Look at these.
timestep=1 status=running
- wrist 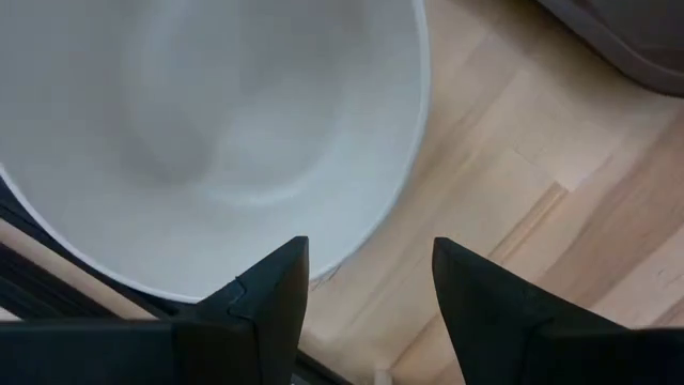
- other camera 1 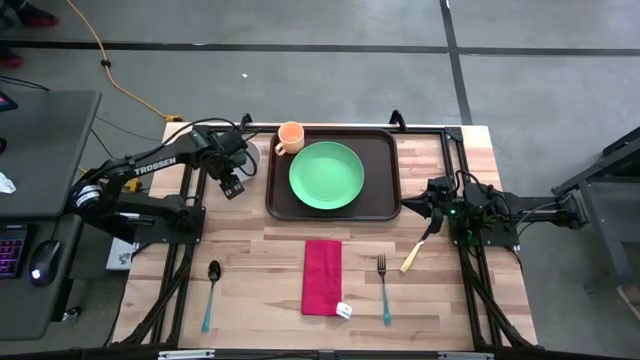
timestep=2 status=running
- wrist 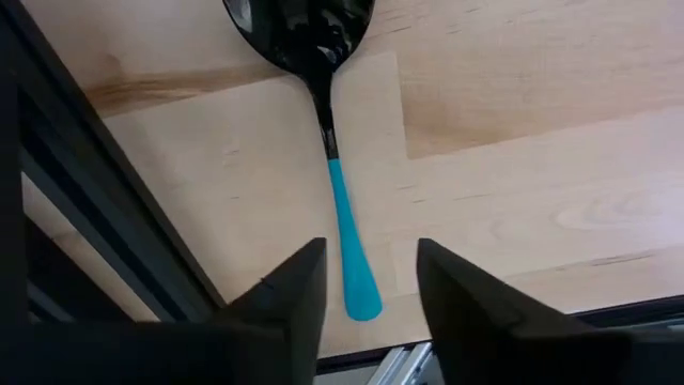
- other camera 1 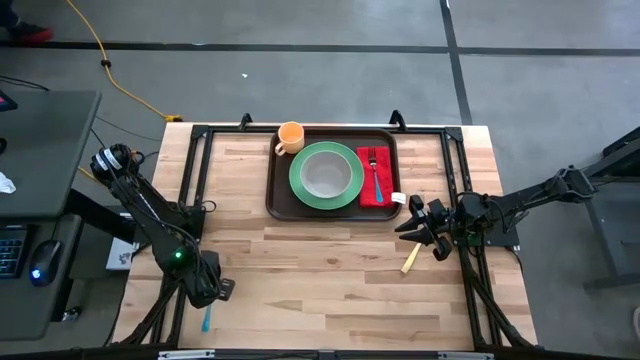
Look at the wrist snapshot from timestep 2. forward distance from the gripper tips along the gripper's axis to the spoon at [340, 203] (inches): 2.2
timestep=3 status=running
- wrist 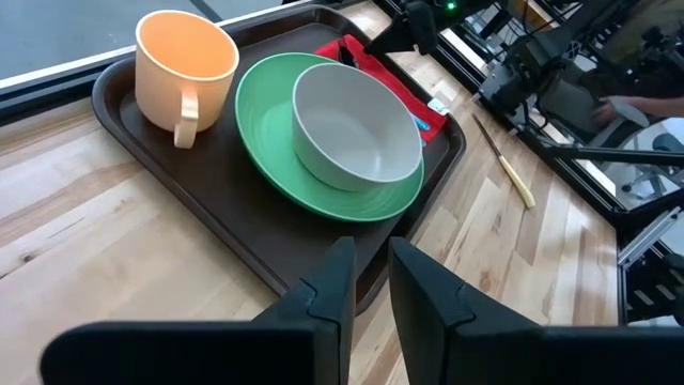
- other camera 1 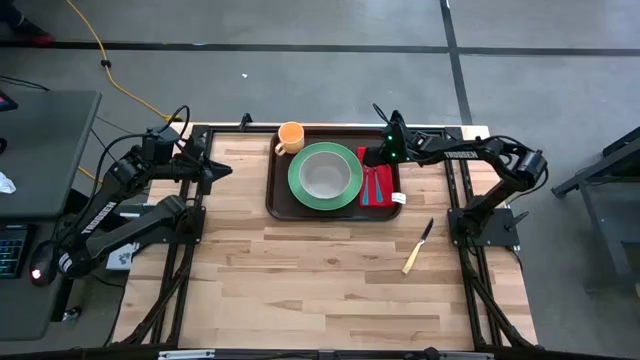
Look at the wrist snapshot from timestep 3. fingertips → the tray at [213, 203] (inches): 10.8
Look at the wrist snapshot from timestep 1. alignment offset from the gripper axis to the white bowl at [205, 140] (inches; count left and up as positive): +3.4, +0.7
